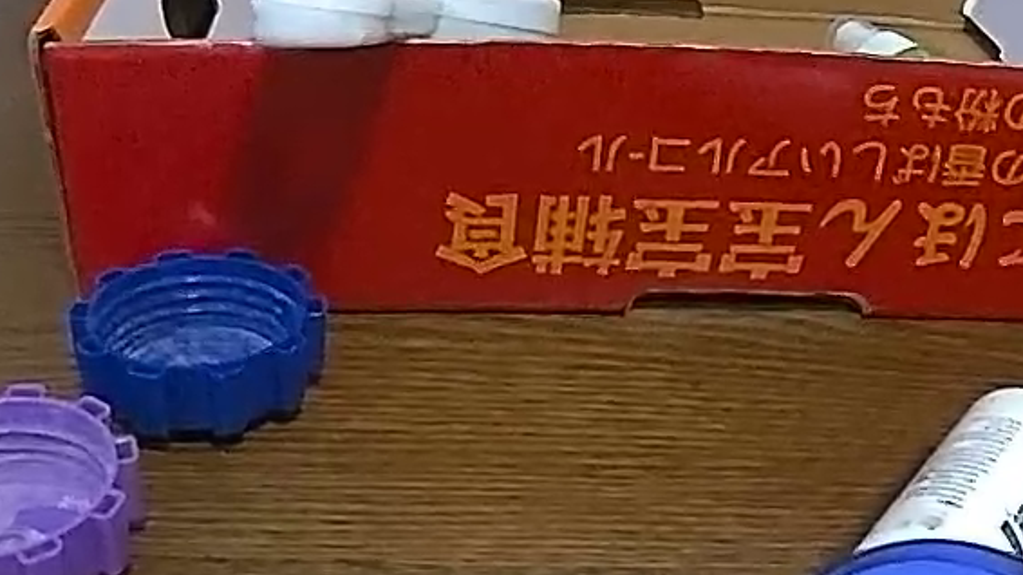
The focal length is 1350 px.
<question>Is the dark blue cap near x=196, y=348 too wide for a 0.9 inches grip?</question>
<answer>yes</answer>
<question>Please say whether the dark blue cap near x=196, y=348 appears left or right of the red cardboard box near x=698, y=176 in the photo.</question>
<answer>left</answer>
<question>Within the camera frame, is the dark blue cap near x=196, y=348 situated up or down from the red cardboard box near x=698, y=176?</question>
<answer>down</answer>
